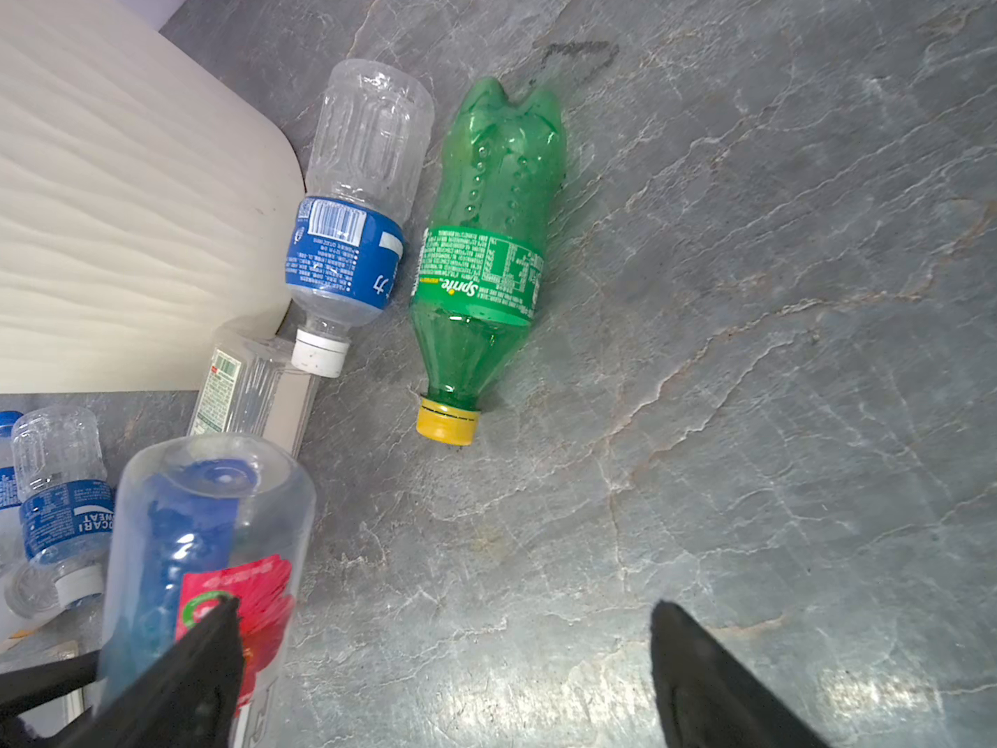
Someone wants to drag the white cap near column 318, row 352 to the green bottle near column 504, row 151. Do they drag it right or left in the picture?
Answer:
Right.
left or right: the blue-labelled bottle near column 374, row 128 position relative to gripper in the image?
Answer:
Left.
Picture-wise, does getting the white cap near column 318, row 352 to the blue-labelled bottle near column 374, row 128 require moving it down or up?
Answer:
Up.
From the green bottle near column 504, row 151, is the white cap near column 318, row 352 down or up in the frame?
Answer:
Down.
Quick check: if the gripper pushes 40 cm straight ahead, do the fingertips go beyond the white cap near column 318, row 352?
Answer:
Yes.
